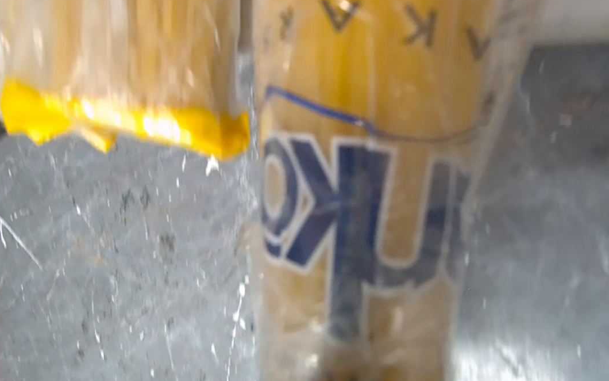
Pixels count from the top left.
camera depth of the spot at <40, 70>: 12.6cm
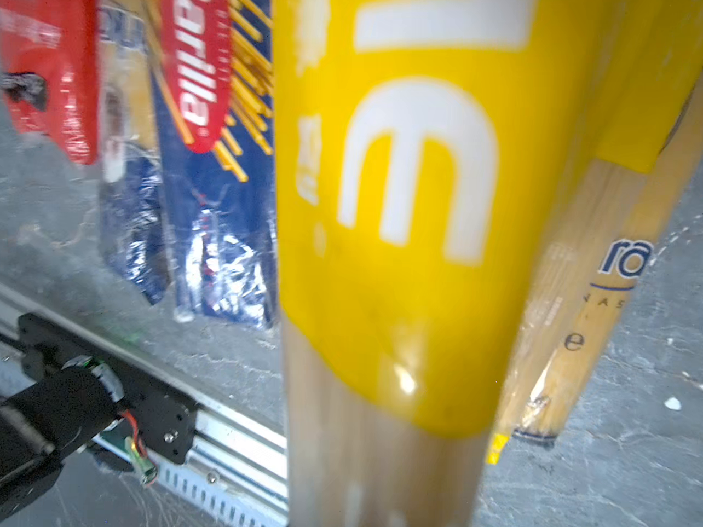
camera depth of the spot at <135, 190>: 24.5cm
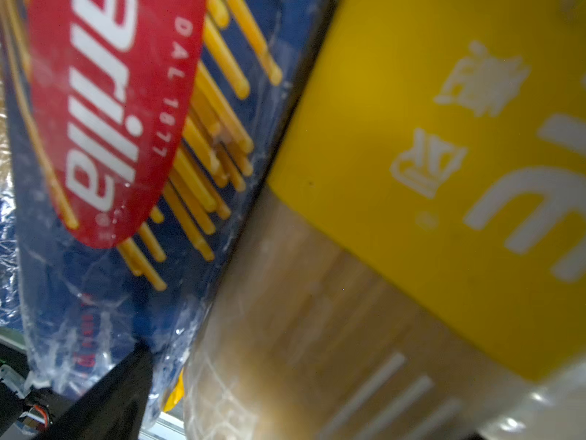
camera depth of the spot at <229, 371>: 7.6cm
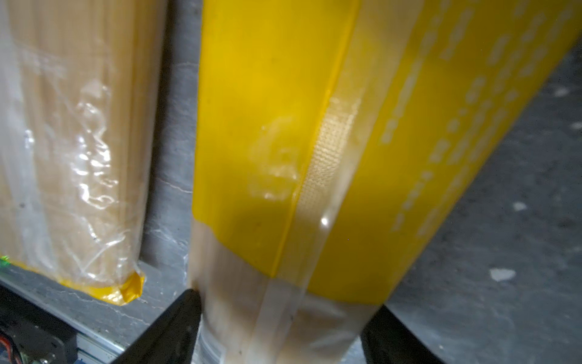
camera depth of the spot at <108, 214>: 8.4cm
